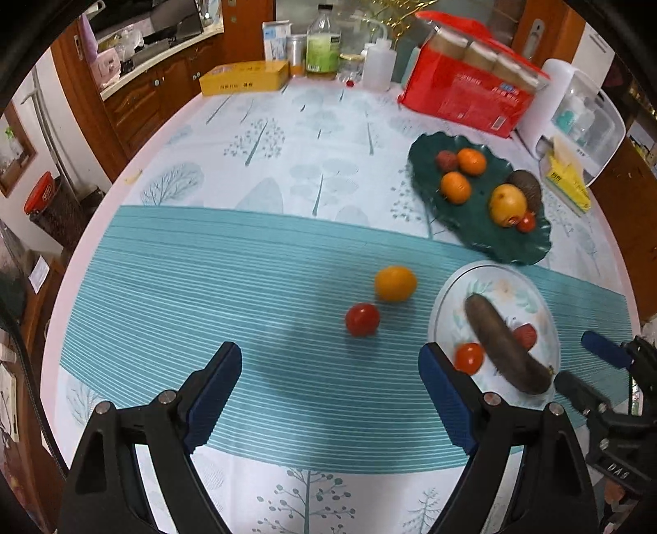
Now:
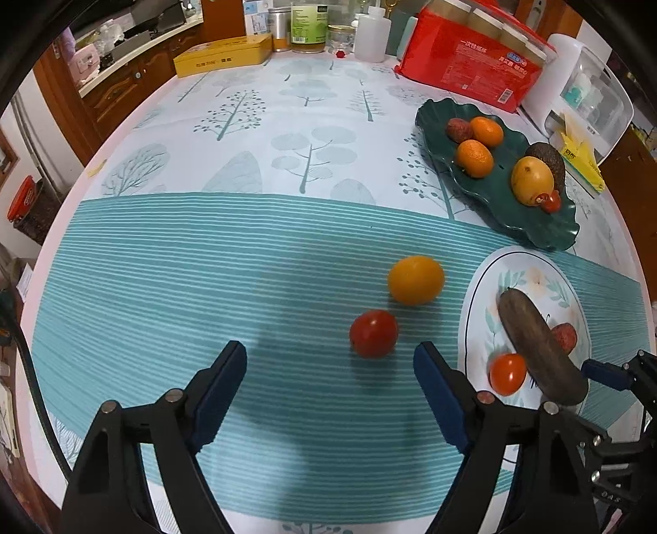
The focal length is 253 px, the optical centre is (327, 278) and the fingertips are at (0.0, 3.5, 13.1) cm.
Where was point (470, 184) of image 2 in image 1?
[450, 210]
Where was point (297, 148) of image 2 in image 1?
[311, 177]
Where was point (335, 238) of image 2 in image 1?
[337, 251]
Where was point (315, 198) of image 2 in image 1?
[324, 220]
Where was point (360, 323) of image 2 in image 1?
[352, 312]
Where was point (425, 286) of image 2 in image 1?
[401, 289]
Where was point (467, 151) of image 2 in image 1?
[448, 182]
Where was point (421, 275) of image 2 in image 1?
[398, 281]
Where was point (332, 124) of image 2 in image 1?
[340, 157]
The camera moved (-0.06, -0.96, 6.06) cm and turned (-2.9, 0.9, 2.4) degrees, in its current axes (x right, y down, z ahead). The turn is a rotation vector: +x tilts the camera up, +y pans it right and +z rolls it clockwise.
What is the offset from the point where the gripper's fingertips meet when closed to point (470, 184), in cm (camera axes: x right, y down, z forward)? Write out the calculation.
In image 1: (450, 210)
Lens distortion: too large to triangulate
Depth by eye ≈ 20.4 cm
Right of the camera ≈ 13.9 cm
Down from the camera ≈ -9.1 cm
From the fingertips = (right, down, depth) - fingertips = (13.9, -9.1, 20.4) - (0.0, 3.5, 13.1) = (13.9, -12.6, 7.3) cm
Between the fingers? no
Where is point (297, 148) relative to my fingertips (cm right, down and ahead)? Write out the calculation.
In image 1: (311, 177)
Lens distortion: too large to triangulate
Depth by eye ≈ 21.4 cm
Right of the camera ≈ -2.8 cm
Down from the camera ≈ -12.3 cm
From the fingertips = (right, down, depth) - fingertips = (-2.8, -12.3, 21.4) - (0.0, 3.5, 13.1) = (-2.8, -15.8, 8.3) cm
Between the fingers? no
